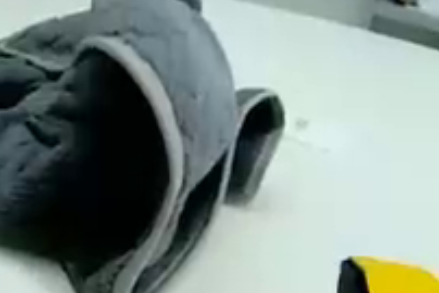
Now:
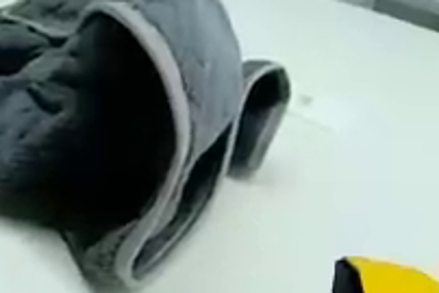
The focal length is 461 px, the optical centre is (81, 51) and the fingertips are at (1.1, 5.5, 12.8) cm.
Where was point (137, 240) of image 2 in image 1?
[134, 269]
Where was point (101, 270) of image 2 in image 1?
out of view
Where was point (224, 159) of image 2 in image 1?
[221, 187]
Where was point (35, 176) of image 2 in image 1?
[34, 209]
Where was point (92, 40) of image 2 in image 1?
[87, 74]
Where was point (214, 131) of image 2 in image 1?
[208, 161]
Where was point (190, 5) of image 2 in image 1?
[182, 39]
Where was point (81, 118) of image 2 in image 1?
[78, 151]
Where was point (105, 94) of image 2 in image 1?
[100, 127]
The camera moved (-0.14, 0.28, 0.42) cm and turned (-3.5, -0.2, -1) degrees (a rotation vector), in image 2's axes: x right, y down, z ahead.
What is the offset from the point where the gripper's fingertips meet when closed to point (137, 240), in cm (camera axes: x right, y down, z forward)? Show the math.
Same point in image 1: (134, 269)
Lens distortion: too large to triangulate
Depth by eye ≈ 15.4 cm
Right of the camera ≈ 2.0 cm
Down from the camera ≈ 6.7 cm
From the fingertips = (right, down, depth) − fingertips = (2.0, 6.7, 15.4) − (1.1, 5.5, 12.8) = (0.9, 1.2, 2.6) cm
Between the fingers? no
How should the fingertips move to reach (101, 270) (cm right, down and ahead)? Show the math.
Same point in image 1: out of view, so can't triangulate
Depth by eye ≈ 16.7 cm
Right of the camera ≈ 0.8 cm
Down from the camera ≈ 8.6 cm
From the fingertips = (right, down, depth) − fingertips = (0.8, 8.6, 16.7) − (1.1, 5.5, 12.8) = (-0.3, 3.1, 3.9) cm
Between the fingers? no
